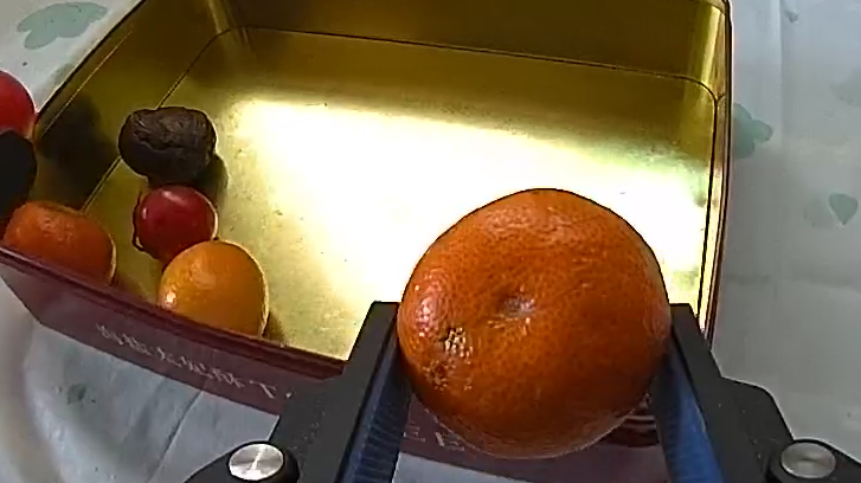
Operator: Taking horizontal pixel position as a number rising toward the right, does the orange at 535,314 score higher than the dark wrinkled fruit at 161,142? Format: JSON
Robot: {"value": "yes"}
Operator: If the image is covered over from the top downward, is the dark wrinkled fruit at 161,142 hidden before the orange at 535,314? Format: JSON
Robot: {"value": "yes"}
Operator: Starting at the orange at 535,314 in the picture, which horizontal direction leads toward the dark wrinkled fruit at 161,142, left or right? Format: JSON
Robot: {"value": "left"}
